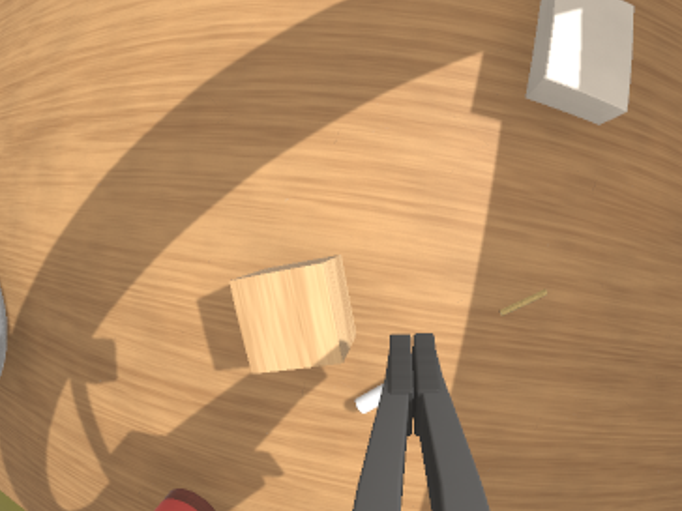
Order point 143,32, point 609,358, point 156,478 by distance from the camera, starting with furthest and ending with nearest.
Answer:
point 156,478, point 143,32, point 609,358

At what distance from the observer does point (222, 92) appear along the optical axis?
0.719ft

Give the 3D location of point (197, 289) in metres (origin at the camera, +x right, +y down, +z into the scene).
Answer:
(-0.092, 0.020, 0.232)

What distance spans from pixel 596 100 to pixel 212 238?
23.1 cm

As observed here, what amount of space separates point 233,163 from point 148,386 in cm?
17.1

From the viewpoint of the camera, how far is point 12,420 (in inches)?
11.76

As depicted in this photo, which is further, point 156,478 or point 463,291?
point 156,478

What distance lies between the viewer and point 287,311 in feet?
0.567

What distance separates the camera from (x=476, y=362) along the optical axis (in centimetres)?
20.5

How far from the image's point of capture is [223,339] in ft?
0.761

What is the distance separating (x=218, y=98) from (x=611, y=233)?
254mm

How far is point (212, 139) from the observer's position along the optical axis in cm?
22.3

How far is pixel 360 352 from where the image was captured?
0.217 metres

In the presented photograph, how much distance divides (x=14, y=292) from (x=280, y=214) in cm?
29.2

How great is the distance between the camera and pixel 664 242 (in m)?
0.177

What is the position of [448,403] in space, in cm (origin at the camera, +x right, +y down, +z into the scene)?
(3.4, 4.7, 11.1)

